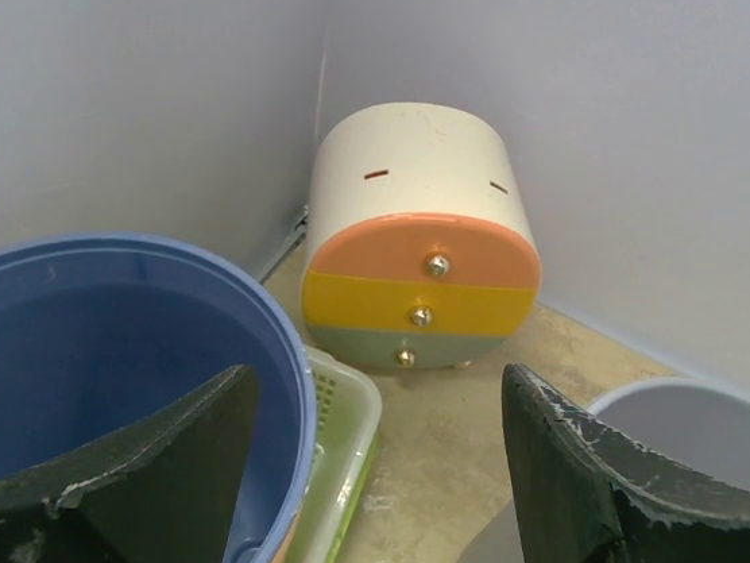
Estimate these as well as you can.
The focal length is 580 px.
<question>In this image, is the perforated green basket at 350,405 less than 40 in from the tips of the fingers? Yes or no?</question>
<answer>Yes</answer>
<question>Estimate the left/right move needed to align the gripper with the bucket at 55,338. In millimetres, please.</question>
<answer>228 to the left</answer>
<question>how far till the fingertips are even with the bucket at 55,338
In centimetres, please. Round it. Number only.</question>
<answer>14</answer>
